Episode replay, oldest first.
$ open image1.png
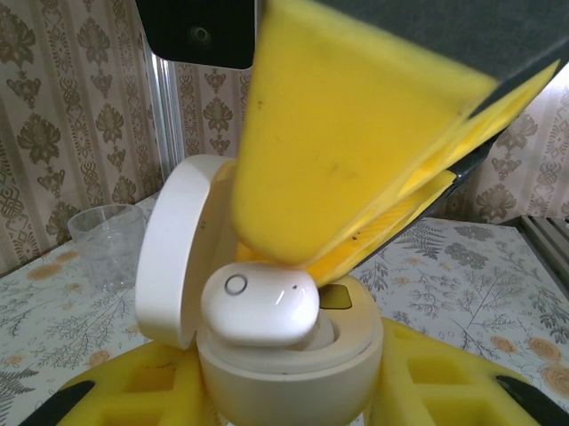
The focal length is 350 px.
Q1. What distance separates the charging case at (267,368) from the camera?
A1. 5.7cm.

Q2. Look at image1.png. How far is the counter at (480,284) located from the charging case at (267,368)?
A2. 46.6cm.

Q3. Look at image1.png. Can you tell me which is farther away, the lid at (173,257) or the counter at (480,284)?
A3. The counter.

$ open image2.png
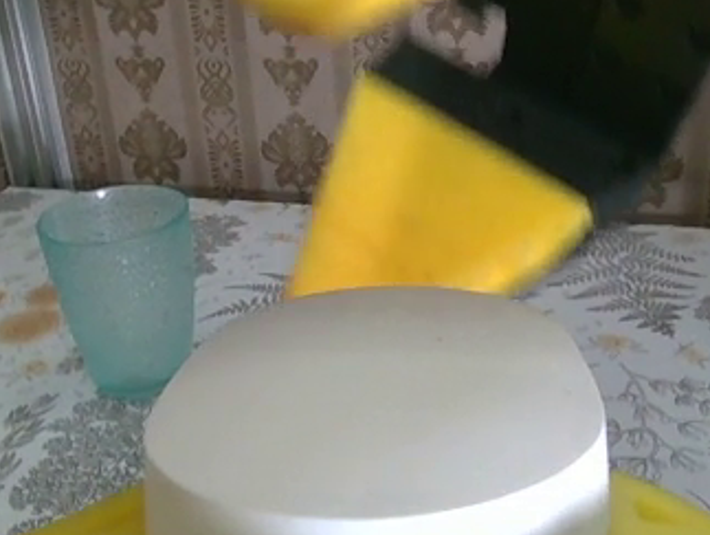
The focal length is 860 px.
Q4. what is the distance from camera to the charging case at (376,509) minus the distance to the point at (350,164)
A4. -11.6cm.

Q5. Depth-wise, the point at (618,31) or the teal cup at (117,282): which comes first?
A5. The point at (618,31).

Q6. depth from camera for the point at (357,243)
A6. 16.5cm.

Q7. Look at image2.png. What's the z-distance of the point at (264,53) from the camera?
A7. 70.8cm.

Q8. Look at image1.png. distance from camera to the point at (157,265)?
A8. 5.5cm.

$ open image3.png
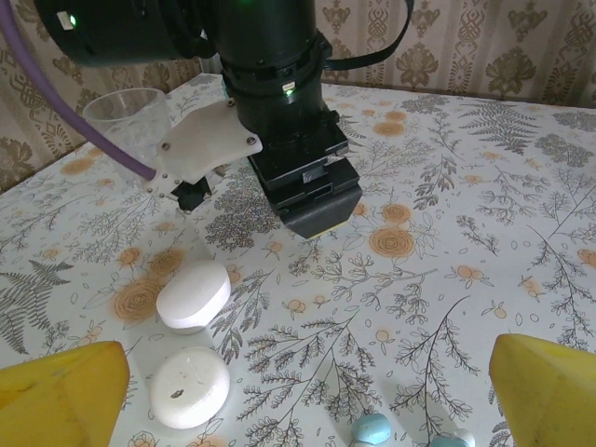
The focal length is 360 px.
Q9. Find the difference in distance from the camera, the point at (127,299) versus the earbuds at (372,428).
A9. 9.7cm.

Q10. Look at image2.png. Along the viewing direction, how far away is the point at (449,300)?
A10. 9.2cm.

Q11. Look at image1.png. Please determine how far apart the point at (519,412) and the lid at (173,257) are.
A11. 5.8cm.

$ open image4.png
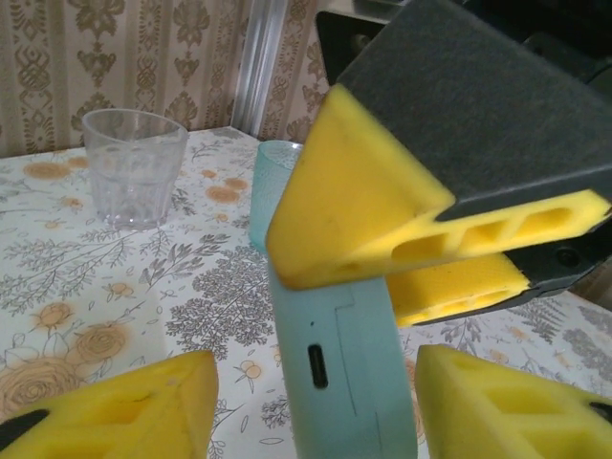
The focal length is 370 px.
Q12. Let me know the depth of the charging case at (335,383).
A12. 7.1cm.

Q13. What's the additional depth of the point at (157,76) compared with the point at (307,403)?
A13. 44.4cm.

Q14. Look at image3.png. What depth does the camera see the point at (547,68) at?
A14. 53.1cm.

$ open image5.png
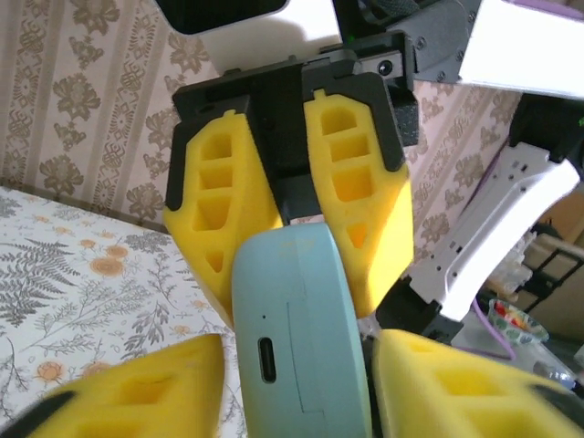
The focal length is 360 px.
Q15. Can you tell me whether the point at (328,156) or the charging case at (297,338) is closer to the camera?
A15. The charging case at (297,338).

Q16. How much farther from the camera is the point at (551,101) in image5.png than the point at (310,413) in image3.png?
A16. 13.4cm.

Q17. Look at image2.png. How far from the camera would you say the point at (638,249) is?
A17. 58.5cm.

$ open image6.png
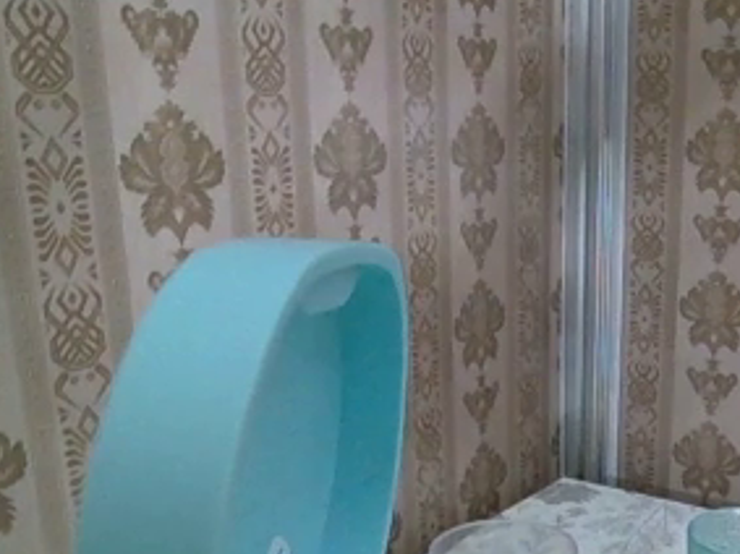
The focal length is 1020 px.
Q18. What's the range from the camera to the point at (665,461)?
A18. 90.3cm.

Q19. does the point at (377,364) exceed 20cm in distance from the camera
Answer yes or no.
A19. No.

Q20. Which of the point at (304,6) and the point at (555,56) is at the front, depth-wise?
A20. The point at (304,6).

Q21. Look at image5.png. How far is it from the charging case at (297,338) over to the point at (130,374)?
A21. 3.3cm.

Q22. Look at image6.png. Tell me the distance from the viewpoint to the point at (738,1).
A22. 81.0cm.

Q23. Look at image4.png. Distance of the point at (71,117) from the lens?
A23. 44.0cm.

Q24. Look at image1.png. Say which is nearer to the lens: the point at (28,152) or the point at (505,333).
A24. The point at (505,333).

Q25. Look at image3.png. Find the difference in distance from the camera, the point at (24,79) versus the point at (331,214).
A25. 17.8cm.

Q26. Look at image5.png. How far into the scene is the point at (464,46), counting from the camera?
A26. 21.6cm.

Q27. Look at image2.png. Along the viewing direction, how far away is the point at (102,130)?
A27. 78.9cm.

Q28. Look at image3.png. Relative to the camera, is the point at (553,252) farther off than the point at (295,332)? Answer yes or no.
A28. Yes.

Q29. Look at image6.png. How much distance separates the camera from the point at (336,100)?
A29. 68.6cm.

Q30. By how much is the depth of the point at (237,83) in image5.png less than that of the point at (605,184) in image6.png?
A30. 76.1cm.

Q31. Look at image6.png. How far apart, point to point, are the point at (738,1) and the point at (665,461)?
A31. 40.2cm.

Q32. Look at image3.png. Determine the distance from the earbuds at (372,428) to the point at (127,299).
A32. 21.4cm.

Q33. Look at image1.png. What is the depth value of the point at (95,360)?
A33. 33.0cm.

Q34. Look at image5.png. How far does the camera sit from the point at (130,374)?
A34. 6.9cm.

